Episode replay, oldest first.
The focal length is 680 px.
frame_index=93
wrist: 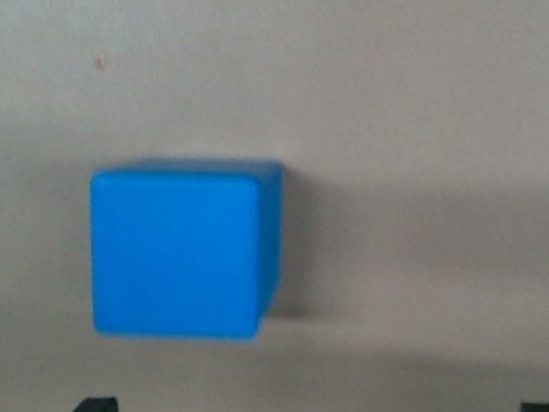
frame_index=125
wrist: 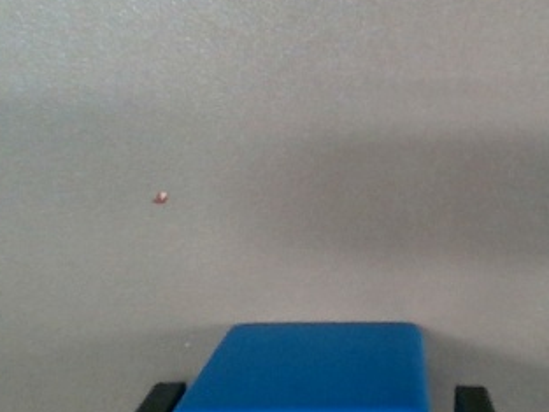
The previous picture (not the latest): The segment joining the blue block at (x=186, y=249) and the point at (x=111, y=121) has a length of 7 cm.
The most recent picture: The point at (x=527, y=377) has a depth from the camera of 17 cm.
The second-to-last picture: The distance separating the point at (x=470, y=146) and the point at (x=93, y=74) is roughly 14 cm.
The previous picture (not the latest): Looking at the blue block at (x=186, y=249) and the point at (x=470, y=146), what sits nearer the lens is the blue block at (x=186, y=249).
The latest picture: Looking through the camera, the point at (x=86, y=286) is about 19 cm away.
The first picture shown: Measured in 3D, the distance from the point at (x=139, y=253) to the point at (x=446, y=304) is 11 cm.
